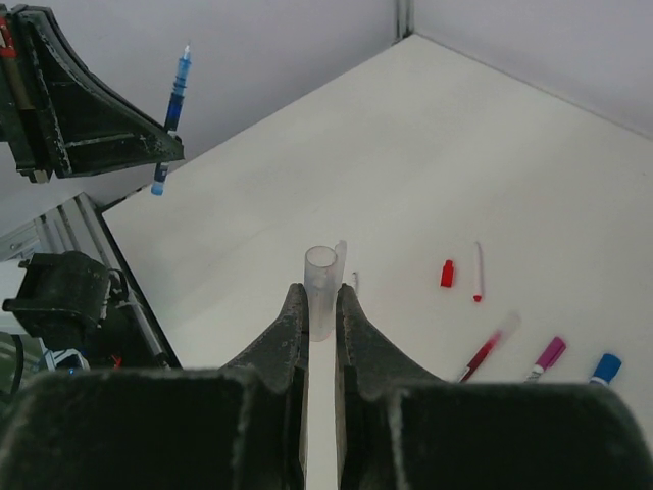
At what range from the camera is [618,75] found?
56.8cm

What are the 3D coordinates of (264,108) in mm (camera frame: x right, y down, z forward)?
(-131, -274, 800)

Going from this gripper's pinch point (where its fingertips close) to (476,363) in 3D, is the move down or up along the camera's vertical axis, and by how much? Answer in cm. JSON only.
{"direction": "down", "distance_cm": 10.9}

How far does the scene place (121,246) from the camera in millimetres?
600

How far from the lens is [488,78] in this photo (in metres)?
0.706

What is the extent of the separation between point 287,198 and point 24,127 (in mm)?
383

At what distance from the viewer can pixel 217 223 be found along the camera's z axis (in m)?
0.599

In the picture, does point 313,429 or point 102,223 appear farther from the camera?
point 102,223

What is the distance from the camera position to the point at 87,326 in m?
0.404

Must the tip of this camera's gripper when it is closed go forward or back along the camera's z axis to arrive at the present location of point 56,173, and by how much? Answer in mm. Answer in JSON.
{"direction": "forward", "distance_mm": 121}

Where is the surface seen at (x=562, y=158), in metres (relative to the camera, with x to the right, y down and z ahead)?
(0.338, -0.125, 0.573)

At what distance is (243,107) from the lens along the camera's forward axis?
2.528 ft

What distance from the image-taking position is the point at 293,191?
0.613m

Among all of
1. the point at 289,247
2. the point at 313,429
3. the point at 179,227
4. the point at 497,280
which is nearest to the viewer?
the point at 313,429

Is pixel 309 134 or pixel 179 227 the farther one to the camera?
pixel 309 134

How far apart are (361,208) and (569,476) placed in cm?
55.0

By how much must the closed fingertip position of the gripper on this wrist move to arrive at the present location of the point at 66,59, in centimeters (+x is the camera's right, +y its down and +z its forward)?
(-16.1, -13.1, 9.5)

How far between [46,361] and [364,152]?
0.531 meters

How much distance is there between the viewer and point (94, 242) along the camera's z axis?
611 millimetres

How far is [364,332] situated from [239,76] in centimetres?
73.0

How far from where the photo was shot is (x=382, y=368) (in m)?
0.075

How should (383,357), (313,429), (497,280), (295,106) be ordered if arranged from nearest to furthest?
(383,357) → (313,429) → (497,280) → (295,106)

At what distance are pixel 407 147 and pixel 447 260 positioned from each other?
22.2 centimetres

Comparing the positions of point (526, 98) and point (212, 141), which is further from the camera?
point (212, 141)

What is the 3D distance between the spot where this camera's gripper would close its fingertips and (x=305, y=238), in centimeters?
41.0

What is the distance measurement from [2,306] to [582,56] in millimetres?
799

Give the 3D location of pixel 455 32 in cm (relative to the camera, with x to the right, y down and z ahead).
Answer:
(24.2, -40.9, 76.0)
